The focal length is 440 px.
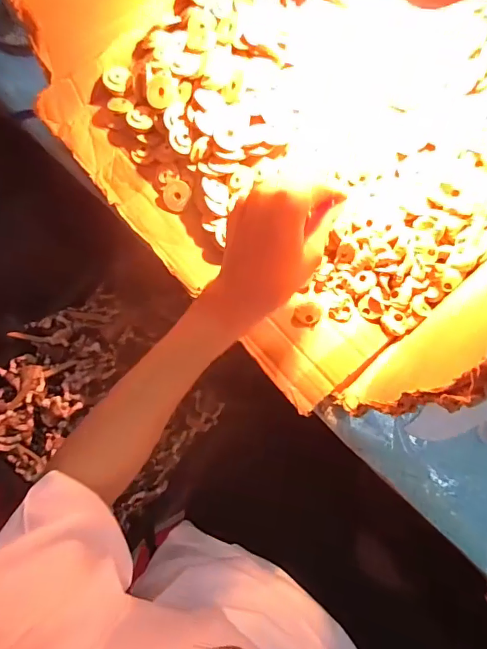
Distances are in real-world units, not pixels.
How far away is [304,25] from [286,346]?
0.910 feet

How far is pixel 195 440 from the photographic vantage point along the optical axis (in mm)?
605

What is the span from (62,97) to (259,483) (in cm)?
50.2

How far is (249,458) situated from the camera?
1.962ft

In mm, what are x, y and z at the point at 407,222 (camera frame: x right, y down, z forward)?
(147, -92, 392)

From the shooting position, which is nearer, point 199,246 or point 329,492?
point 199,246

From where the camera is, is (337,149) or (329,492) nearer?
(337,149)

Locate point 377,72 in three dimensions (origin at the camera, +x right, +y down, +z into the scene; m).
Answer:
(0.121, -0.227, 0.392)

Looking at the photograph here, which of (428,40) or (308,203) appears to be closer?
(308,203)

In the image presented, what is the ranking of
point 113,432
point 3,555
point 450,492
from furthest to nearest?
point 450,492, point 113,432, point 3,555

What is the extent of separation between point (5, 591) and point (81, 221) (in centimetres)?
52.2

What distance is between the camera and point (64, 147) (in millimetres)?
433

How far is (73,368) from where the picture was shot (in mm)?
592

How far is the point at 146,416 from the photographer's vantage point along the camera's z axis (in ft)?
1.10

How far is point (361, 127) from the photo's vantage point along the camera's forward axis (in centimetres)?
39.4

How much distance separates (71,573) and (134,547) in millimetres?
344

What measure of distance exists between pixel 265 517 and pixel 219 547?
0.380 feet

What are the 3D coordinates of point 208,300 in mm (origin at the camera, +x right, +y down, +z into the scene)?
(-25, -17, 310)

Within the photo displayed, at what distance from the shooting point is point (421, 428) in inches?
14.95

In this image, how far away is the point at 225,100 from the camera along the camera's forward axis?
386 millimetres

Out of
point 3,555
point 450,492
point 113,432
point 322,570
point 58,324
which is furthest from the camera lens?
point 58,324

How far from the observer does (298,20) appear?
1.225 feet
